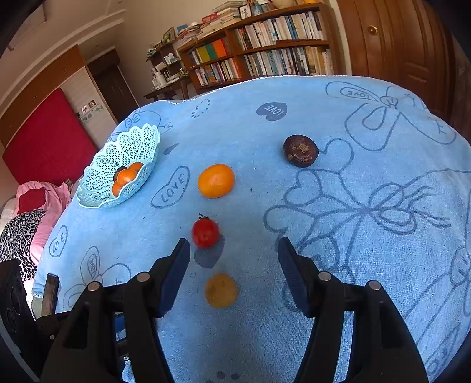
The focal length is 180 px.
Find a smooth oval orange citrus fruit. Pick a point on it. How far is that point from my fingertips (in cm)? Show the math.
Where the fingertips would meet: at (235, 244), depth ≈ 12.9 cm
Smooth oval orange citrus fruit: at (216, 180), depth ≈ 20.1 cm
Forward = object depth - fingertip depth = 20.1 - 12.9 = 7.2 cm
Right of the fingertips ≈ -2.0 cm
Down from the fingertips ≈ -5.2 cm
Straight-line distance = √(forward² + right² + down²) = √(7.2² + (-2.0)² + (-5.2)²) = 9.1 cm
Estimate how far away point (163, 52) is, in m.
1.809
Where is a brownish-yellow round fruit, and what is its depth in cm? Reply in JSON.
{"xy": [221, 291], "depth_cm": 12.3}
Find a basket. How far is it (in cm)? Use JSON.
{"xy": [136, 145], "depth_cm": 36.7}
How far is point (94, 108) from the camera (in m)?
2.475
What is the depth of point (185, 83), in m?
1.804
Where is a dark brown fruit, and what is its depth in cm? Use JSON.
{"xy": [301, 152], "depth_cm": 19.6}
